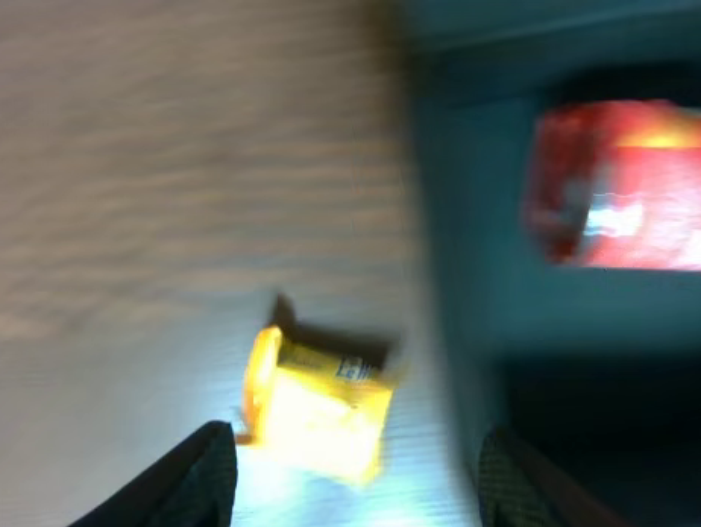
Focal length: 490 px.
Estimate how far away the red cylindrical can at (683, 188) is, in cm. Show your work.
Real span ≈ 5.8 cm
Edge pixels: (679, 269), (687, 110)
Span in the image = √((687 − 679)² + (269 − 110)²) = 159 px
Distance = focal length × real span ÷ span in the image = 490 × 5.8 ÷ 159 = 17.9 cm
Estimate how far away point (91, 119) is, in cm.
23.2
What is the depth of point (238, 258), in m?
0.24
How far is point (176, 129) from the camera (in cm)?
23.3
